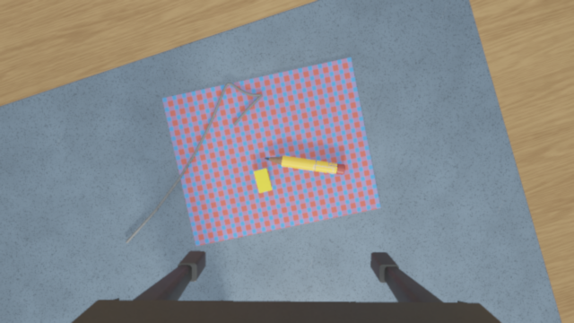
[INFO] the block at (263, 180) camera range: 18.3 in
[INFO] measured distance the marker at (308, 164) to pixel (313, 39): 6.7 in
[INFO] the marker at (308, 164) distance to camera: 18.1 in
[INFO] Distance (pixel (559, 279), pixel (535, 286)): 34.3 in
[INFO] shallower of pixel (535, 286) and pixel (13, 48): pixel (535, 286)
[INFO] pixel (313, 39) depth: 18.4 in
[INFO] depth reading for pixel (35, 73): 43.7 in
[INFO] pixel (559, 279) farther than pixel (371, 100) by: 25.9 in
